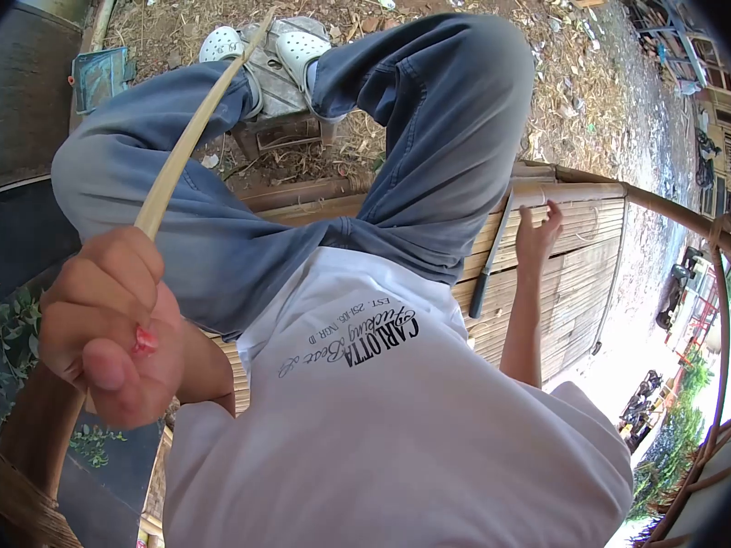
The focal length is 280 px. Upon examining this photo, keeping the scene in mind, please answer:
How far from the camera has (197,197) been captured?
25.5 centimetres

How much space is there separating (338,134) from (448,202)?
86.6 centimetres

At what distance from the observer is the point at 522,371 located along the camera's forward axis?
13.99 inches

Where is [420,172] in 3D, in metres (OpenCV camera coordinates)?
(0.056, -0.102, 0.268)

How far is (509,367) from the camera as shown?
37.1 centimetres

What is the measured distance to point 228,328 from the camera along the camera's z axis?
0.976ft

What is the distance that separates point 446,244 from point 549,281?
552 mm

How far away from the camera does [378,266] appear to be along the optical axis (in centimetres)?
34.0

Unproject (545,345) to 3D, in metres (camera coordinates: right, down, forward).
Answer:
(0.598, 0.237, 0.771)

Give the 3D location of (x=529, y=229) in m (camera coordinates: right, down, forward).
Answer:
(0.245, -0.065, 0.364)

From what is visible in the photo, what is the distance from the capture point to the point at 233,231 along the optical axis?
27.3cm

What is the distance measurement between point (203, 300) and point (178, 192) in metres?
0.12

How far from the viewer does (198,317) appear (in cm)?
26.8

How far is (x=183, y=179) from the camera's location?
0.24 meters

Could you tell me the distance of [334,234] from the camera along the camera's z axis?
1.075 feet
